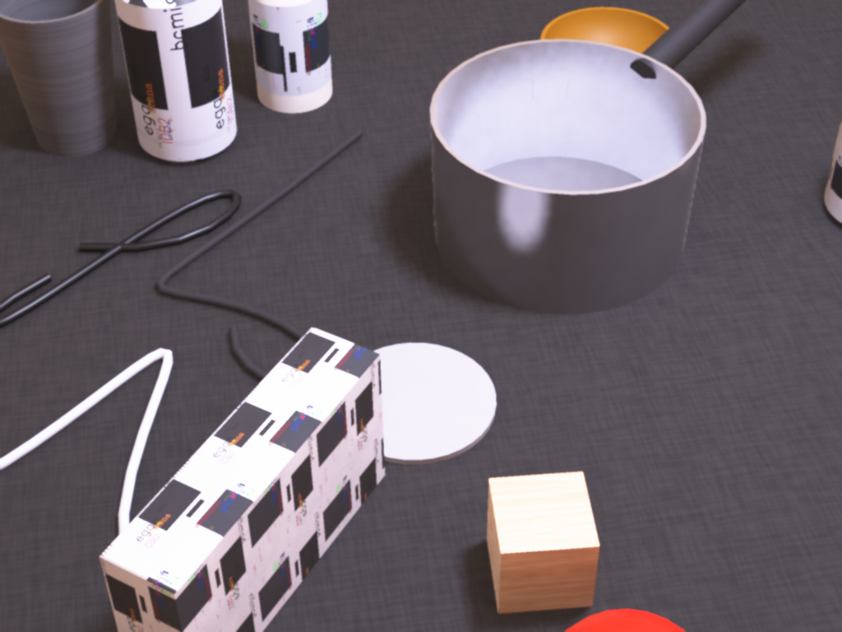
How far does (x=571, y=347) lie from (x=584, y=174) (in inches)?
6.76

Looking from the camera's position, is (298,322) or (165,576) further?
(298,322)

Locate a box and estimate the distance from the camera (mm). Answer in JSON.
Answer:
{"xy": [256, 498], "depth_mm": 650}

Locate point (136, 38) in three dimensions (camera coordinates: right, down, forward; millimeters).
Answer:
(-188, -183, 934)

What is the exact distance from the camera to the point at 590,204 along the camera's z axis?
82.0 cm

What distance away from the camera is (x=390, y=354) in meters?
0.849

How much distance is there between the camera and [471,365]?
841 millimetres

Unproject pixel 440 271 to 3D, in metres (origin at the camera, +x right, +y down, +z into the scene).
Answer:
(0.012, -0.029, 0.912)

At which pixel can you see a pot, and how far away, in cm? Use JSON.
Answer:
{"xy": [571, 145], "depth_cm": 99.0}

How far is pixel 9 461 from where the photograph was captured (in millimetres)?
788

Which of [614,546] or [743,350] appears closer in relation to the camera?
[614,546]

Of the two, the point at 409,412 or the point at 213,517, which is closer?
the point at 213,517

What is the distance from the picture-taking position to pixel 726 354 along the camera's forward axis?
0.852 meters

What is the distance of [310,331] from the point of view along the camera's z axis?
733mm

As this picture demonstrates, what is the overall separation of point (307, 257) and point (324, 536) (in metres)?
0.244

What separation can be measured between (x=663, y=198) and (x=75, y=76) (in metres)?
0.407

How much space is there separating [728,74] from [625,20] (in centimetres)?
8.9

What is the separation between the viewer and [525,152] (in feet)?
3.257

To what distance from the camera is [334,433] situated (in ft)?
2.306
